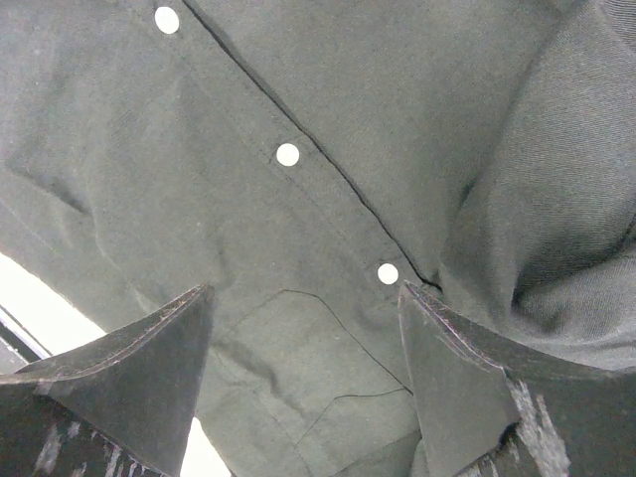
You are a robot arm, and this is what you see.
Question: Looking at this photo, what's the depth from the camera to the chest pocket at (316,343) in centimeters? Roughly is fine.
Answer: 26 centimetres.

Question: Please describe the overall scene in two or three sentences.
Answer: A dark grey garment with round white fasteners along a front placket is spread out and fills most of the view, with bunched fabric at the right. Two dark gripper fingers reach in from the lower left and lower right corners. A bright white surface is visible beyond the garment at the lower left.

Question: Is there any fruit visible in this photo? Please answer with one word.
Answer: No

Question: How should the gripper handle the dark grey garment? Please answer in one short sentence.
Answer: It should pinch a raised fold of the fabric gently and lift slowly, so as not to strain the seams.

